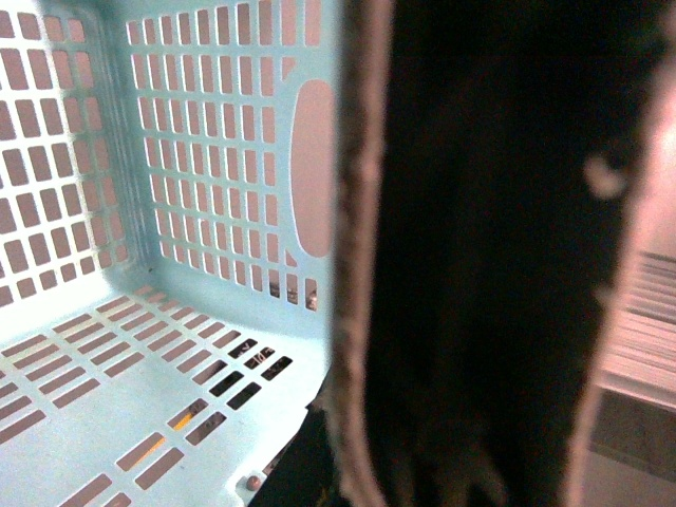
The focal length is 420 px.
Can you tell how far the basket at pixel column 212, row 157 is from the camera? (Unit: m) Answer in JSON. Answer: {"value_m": 0.273}
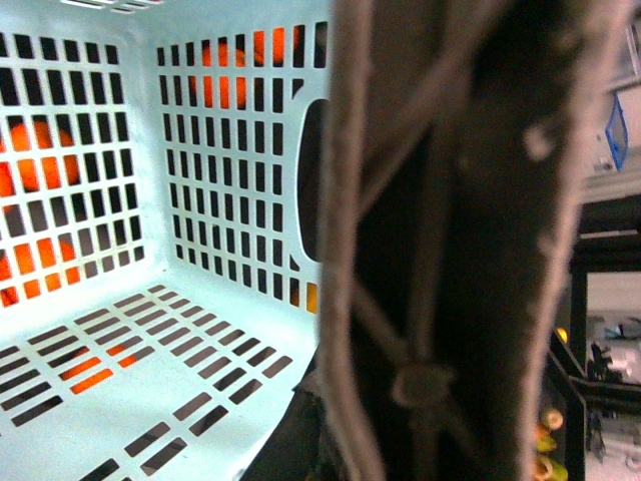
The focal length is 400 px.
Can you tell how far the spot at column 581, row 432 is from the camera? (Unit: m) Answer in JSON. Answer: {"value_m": 0.088}
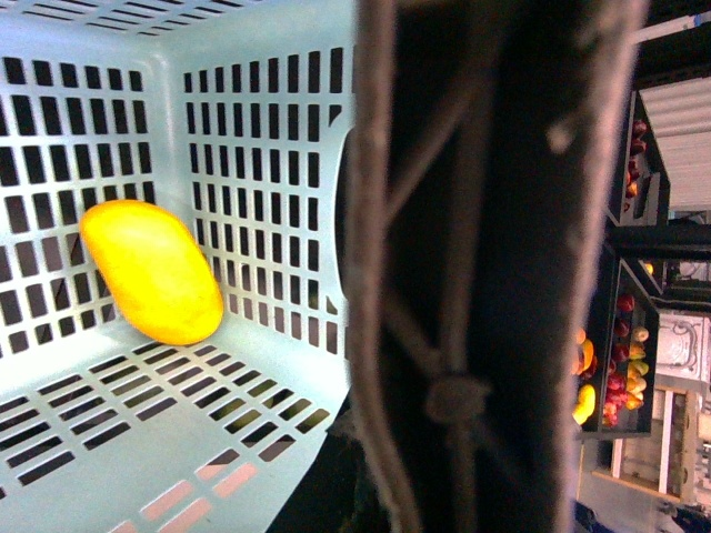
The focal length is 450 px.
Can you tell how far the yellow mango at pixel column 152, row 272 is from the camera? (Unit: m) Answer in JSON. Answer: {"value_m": 0.257}
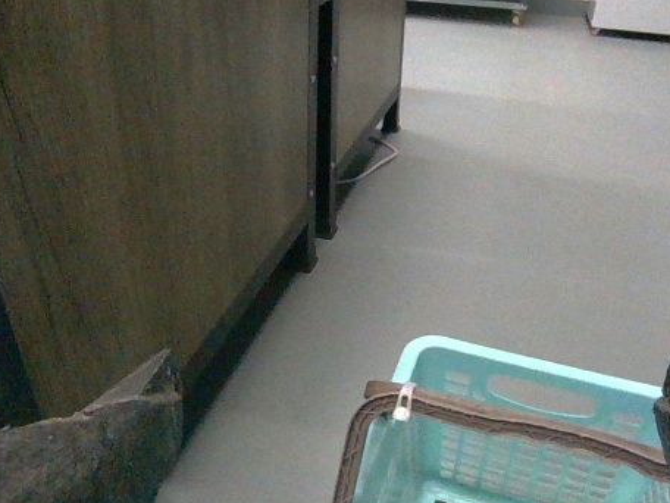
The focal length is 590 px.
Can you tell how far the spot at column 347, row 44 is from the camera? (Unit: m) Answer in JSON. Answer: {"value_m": 1.104}
